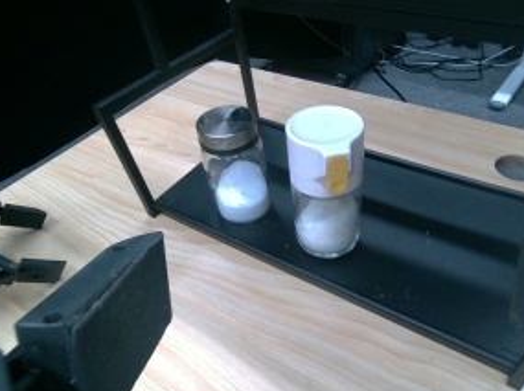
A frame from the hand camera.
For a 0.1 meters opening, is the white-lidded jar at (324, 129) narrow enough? yes
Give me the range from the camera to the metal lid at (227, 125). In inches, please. about 13.9 inches
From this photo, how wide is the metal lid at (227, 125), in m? about 0.052 meters
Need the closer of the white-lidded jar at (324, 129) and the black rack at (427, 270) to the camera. the white-lidded jar
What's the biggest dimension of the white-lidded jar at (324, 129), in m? about 0.133 meters
